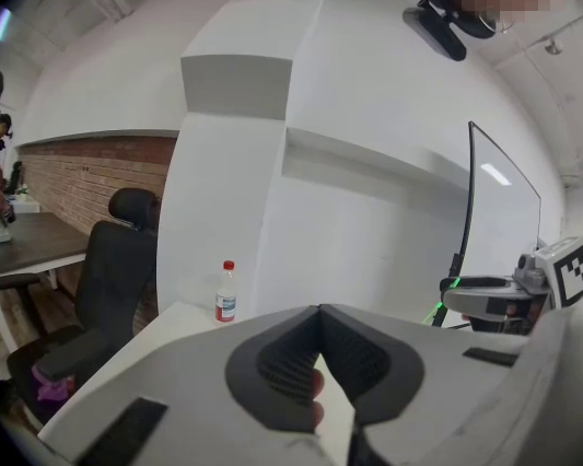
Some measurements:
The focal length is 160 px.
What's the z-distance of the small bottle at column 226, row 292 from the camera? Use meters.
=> 0.464
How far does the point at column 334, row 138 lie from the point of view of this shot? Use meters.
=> 0.529
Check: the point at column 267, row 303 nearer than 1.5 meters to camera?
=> Yes.
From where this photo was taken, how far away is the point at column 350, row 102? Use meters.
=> 0.509
